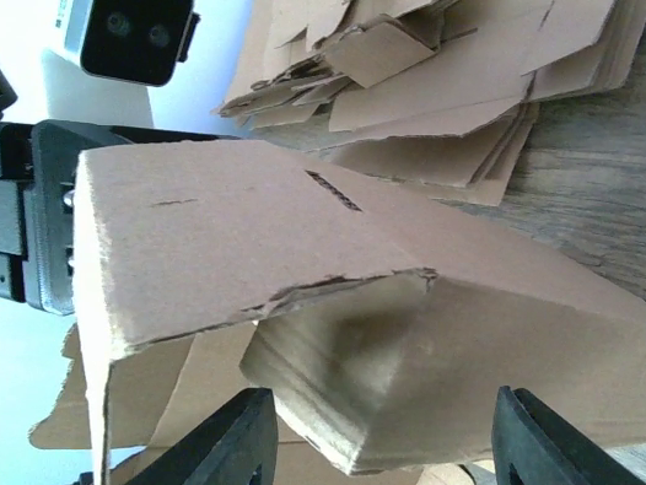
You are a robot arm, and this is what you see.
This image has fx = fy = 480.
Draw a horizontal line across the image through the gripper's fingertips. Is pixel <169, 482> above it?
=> no
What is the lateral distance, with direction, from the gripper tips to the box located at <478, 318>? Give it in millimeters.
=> right by 20 mm
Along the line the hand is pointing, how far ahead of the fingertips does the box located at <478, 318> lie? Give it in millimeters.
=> 16 mm
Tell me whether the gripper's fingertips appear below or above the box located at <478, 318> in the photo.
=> below
